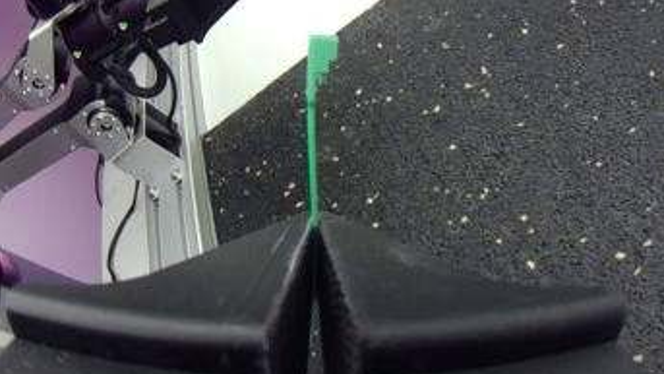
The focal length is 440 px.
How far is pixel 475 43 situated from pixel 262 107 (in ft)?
0.782

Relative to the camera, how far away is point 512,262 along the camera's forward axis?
0.269m

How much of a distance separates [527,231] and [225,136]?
13.46 inches

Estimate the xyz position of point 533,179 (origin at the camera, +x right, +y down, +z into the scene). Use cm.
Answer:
(13.7, -0.1, 28.1)

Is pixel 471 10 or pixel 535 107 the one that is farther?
pixel 471 10

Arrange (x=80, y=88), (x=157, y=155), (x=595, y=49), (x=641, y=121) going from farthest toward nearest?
(x=157, y=155) > (x=80, y=88) > (x=595, y=49) > (x=641, y=121)

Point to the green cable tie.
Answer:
(320, 53)

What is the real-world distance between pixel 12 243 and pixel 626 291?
153.0 cm

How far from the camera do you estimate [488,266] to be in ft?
0.909

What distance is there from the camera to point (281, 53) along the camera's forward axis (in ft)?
1.694

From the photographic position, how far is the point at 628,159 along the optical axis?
9.63 inches

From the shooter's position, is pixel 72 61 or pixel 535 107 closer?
pixel 535 107

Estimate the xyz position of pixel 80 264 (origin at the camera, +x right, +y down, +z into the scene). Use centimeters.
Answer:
(-86.4, 30.5, 134.7)

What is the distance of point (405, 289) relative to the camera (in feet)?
0.186

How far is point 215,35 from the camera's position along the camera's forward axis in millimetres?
632

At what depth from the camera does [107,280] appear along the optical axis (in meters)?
0.521

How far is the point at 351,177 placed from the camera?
1.210 feet

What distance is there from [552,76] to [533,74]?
0.016 m
